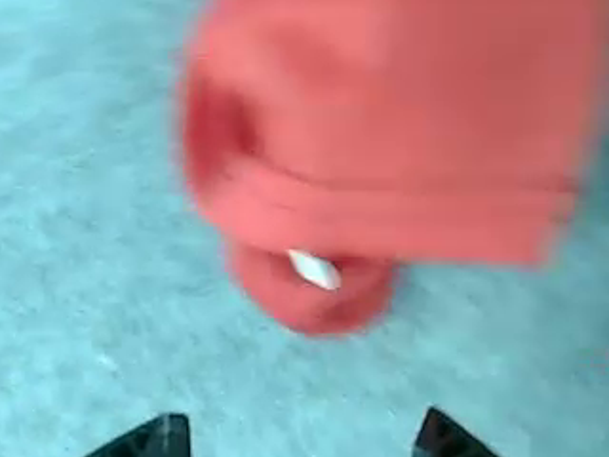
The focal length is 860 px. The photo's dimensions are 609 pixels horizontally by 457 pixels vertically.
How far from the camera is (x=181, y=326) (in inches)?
9.38

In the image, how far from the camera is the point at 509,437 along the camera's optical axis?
24.5 centimetres

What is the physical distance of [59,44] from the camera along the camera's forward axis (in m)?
0.221

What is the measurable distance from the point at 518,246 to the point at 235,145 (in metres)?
0.061

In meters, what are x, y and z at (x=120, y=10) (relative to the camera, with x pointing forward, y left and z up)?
(0.219, 0.046, 0.055)

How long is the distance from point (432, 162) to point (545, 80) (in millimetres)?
25

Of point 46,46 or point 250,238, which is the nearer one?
point 250,238

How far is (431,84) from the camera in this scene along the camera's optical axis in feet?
0.545

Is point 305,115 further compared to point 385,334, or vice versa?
point 385,334

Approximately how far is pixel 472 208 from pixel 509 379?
82 mm

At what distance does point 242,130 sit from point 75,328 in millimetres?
96

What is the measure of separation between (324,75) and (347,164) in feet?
0.058

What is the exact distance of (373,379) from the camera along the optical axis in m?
0.242

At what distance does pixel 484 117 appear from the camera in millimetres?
170

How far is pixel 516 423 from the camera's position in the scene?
0.244 meters

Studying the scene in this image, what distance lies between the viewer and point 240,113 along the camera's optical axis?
172mm

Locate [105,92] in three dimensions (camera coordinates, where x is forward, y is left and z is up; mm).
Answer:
(224, 52, 35)

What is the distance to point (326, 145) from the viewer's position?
16.8cm

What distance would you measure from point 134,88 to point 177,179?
0.086 ft

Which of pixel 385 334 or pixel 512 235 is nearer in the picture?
pixel 512 235

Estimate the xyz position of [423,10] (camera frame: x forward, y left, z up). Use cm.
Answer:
(16.2, -2.1, 3.9)
